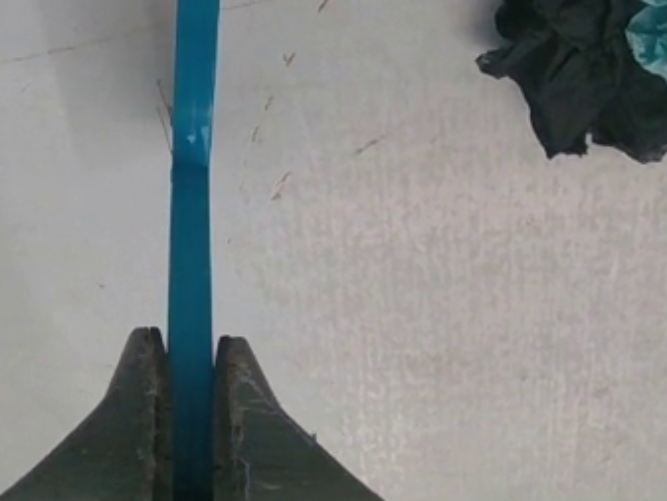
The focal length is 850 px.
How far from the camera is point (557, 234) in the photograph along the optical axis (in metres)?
0.29

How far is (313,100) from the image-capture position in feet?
0.86

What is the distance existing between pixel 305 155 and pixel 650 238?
4.65 inches

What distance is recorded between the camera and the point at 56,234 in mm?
284

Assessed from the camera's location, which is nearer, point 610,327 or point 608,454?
point 610,327

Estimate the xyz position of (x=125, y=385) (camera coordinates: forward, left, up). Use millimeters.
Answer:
(111, 28, -18)

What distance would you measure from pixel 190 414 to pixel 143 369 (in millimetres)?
14

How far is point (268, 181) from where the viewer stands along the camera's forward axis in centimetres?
27.7

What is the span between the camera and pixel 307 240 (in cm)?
29.1

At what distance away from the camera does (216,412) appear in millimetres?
104

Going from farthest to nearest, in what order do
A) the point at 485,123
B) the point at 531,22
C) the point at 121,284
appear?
1. the point at 121,284
2. the point at 485,123
3. the point at 531,22

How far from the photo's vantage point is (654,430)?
0.35 meters

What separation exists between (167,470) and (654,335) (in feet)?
0.88

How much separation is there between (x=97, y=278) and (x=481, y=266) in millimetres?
133

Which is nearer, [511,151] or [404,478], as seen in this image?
[511,151]

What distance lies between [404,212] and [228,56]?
0.08 meters

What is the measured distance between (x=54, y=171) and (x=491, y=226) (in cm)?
14.6

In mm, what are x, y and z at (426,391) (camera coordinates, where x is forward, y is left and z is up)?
(330, -34, -53)

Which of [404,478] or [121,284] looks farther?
[404,478]

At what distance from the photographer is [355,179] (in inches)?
10.96

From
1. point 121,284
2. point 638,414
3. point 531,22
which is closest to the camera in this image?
point 531,22

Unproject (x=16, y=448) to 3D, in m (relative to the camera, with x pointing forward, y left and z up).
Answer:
(0.339, 0.132, -0.082)

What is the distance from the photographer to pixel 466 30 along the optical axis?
0.833 ft
